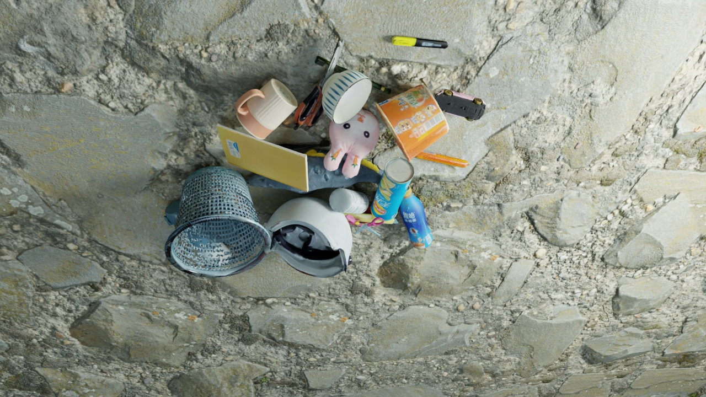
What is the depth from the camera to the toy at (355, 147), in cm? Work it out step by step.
Opposite edges: (356, 114), (356, 175)
True span parallel to the image plane ~ 13.9 cm
Apparent span = 175 - 114 = 61 px
Focal length ~ 510 px
Distance from the camera = focal length * true span / apparent span = 510 * 13.9 / 61 = 116.2 cm
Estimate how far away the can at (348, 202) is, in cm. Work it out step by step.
Opposite edges: (329, 197), (368, 206)
True span parallel to the image plane ~ 10.0 cm
Apparent span = sqrt((368 - 329)**2 + (206 - 197)**2) = 40 px
Distance from the camera = focal length * true span / apparent span = 510 * 10.0 / 40 = 127.5 cm
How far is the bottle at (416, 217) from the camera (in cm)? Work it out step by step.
Opposite edges: (406, 191), (426, 247)
True span parallel to the image plane ~ 16.0 cm
Apparent span = sqrt((426 - 406)**2 + (247 - 191)**2) = 59 px
Distance from the camera = focal length * true span / apparent span = 510 * 16.0 / 59 = 138.3 cm
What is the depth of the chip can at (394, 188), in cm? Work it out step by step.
Opposite edges: (404, 158), (383, 219)
True span parallel to the image plane ~ 15.5 cm
Apparent span = sqrt((404 - 383)**2 + (219 - 158)**2) = 65 px
Distance from the camera = focal length * true span / apparent span = 510 * 15.5 / 65 = 121.6 cm
